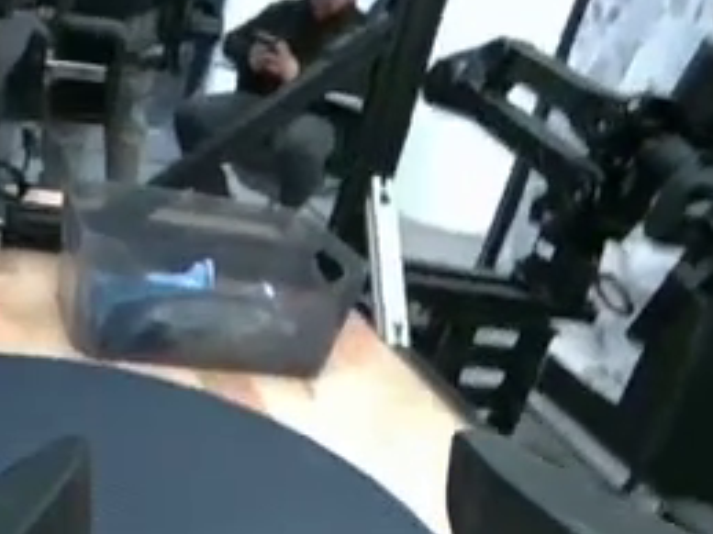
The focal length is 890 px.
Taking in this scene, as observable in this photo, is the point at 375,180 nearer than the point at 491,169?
Yes

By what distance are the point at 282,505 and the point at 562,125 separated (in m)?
0.643

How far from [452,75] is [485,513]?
0.967m

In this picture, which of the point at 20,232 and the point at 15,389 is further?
the point at 20,232

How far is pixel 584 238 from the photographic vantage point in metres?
0.909

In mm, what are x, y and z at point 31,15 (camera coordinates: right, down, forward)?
(-192, -150, 514)

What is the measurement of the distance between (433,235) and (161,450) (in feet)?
11.973

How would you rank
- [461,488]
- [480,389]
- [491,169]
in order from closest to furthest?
1. [461,488]
2. [480,389]
3. [491,169]

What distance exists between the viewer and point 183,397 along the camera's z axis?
1.750ft

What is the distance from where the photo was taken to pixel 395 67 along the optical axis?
76.9cm

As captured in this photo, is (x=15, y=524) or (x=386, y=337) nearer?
(x=15, y=524)

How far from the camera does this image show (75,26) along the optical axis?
0.524 meters

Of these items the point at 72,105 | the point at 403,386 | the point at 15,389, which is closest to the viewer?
the point at 15,389

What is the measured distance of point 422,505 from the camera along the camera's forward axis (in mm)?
502

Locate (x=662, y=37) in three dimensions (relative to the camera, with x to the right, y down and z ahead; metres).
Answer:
(0.867, -0.662, 2.825)

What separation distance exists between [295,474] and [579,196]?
1.641 feet

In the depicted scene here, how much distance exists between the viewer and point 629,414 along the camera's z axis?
2772mm

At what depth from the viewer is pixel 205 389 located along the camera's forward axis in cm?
55.6

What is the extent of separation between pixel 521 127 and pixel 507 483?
90.3cm

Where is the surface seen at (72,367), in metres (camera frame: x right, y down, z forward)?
(-0.175, 0.062, 0.530)

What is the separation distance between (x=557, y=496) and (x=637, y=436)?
2795 mm

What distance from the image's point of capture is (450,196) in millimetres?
4130

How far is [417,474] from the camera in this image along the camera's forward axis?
533 mm
